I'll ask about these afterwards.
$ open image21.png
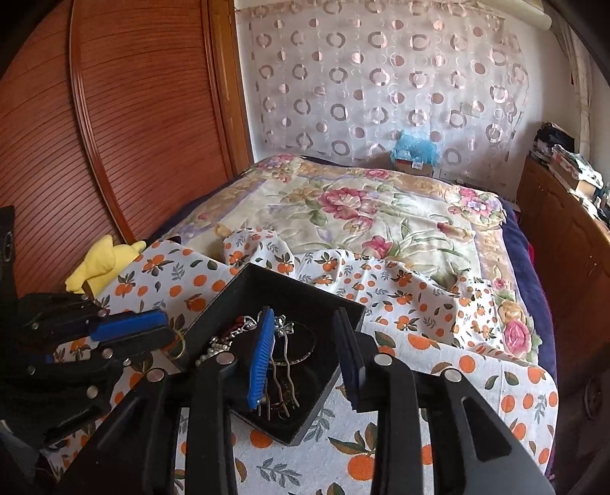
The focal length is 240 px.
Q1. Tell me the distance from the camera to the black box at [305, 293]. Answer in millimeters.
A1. The camera is 214 mm from the black box at [305, 293].

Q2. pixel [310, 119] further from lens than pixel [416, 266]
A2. yep

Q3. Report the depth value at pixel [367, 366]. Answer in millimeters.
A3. Somewhere near 78 mm.

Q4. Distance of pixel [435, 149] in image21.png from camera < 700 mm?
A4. nope

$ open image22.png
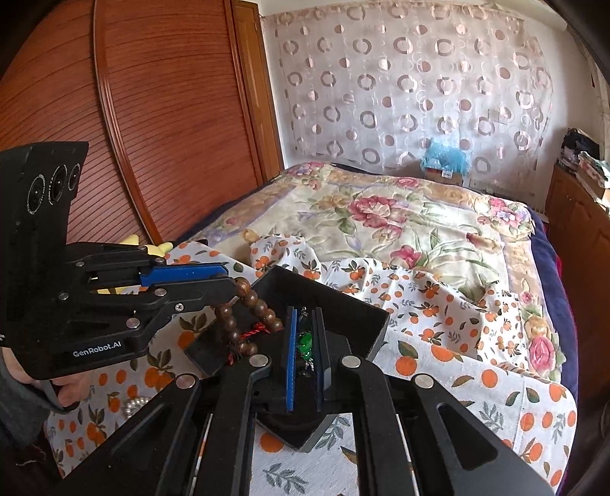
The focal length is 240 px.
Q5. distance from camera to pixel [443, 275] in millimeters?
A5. Pixel [443, 275] sits about 618 mm away.

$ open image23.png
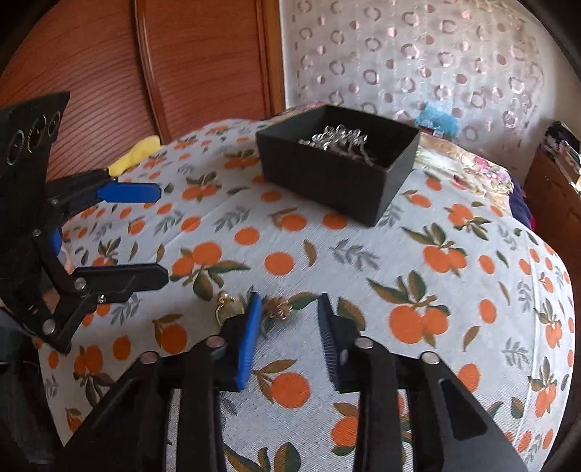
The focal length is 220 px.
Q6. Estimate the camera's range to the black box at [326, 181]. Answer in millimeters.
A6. I'd estimate 176 mm.

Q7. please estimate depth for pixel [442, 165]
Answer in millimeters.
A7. 817 mm from the camera.

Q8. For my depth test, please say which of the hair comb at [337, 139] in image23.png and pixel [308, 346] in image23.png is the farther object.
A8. The hair comb at [337, 139] in image23.png is deeper.

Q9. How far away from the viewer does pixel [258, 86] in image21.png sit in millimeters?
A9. It's roughly 1684 mm from the lens.

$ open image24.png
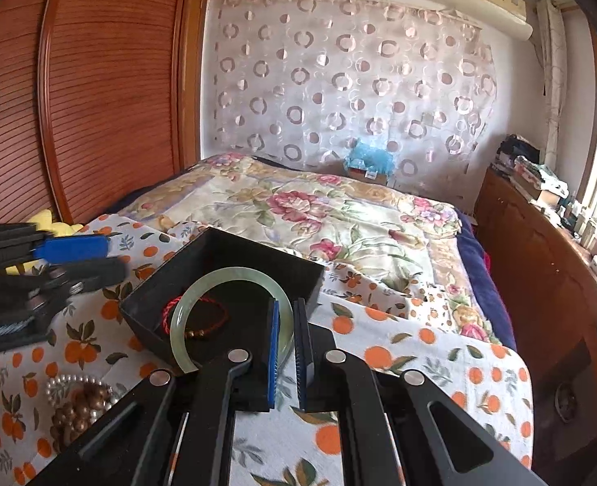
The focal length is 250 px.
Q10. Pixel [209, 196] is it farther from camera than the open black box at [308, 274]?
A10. yep

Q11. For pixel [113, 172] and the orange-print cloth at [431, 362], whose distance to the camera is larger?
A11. Pixel [113, 172], it's more distant.

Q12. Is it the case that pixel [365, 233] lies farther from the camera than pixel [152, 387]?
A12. yep

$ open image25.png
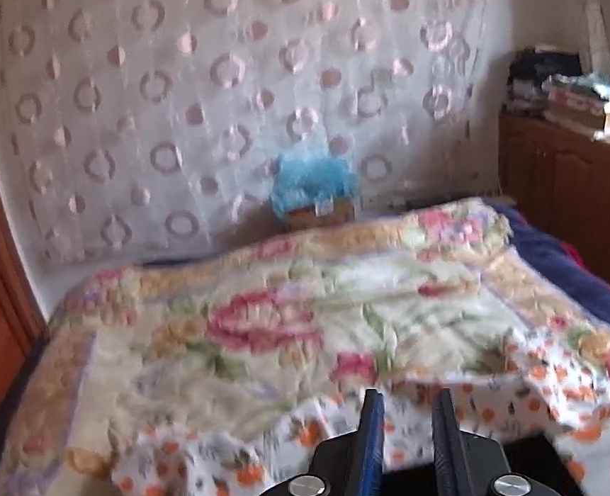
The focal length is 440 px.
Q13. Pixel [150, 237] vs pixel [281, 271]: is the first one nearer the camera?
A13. nope

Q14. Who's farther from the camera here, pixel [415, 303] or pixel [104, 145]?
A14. Pixel [104, 145] is the farther one.

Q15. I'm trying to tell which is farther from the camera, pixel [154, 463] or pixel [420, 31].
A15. Pixel [420, 31] is more distant.

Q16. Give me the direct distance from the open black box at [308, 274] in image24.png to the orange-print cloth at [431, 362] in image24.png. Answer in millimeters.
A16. Roughly 154 mm in a straight line.

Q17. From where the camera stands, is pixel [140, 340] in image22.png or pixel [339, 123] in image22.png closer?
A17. Pixel [140, 340] in image22.png is closest.

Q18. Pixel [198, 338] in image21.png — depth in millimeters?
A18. It's roughly 196 mm from the lens.

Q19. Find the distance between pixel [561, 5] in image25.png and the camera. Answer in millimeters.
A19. Depth: 1711 mm.

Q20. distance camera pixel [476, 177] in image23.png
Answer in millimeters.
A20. 764 mm, roughly.

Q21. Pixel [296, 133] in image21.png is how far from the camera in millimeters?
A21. I'd estimate 1893 mm.

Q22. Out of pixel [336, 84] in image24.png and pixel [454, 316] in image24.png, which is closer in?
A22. Pixel [454, 316] in image24.png is closer.

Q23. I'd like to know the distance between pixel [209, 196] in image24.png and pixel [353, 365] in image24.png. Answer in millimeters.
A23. It comes to 1042 mm.

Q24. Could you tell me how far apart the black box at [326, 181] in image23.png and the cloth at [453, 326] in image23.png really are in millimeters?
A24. ~149 mm

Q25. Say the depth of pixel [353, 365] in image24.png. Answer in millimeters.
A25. I'd say 74 mm.

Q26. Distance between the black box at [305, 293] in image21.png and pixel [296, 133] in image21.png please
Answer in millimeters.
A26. The distance is about 2029 mm.

